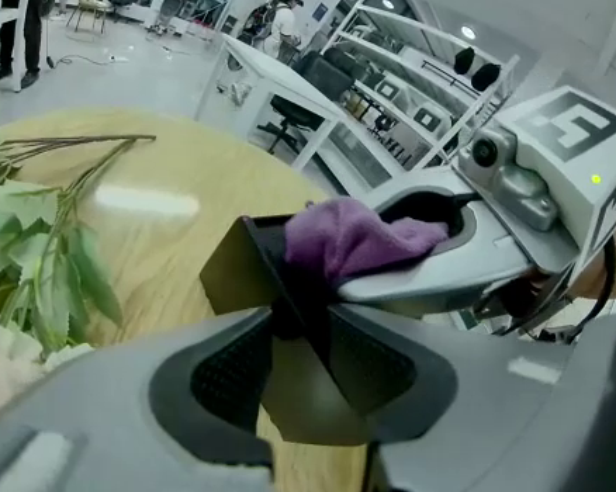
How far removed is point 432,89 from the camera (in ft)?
5.102

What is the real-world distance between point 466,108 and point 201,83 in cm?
293.4

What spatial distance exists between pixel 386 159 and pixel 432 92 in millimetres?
880

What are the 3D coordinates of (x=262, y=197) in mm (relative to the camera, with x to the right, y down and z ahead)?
(-63, -66, 280)

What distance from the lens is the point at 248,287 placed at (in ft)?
0.450

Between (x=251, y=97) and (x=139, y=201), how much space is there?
0.828 meters

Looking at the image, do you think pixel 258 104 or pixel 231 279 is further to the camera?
pixel 258 104

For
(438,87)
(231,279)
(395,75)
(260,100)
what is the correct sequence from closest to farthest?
(231,279)
(260,100)
(438,87)
(395,75)

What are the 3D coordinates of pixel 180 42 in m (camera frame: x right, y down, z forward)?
(-2.478, -3.857, 2.527)

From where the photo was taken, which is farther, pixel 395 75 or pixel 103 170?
pixel 395 75

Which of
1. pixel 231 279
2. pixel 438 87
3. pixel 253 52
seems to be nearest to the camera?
pixel 231 279

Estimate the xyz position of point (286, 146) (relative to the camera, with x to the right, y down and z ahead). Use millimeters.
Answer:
(-236, -1094, 2166)

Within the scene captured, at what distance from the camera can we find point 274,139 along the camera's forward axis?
6.914 ft

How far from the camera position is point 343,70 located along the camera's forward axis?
174.2cm

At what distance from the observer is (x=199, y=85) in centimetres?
193.1

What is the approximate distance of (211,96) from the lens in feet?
6.453

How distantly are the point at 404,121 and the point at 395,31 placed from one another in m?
1.510

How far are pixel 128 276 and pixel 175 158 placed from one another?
6.24 inches

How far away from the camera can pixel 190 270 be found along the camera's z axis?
0.166m

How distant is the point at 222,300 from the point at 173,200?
117 mm

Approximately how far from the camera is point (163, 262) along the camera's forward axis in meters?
0.153

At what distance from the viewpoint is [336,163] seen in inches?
95.00

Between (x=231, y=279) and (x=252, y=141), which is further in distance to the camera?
(x=252, y=141)
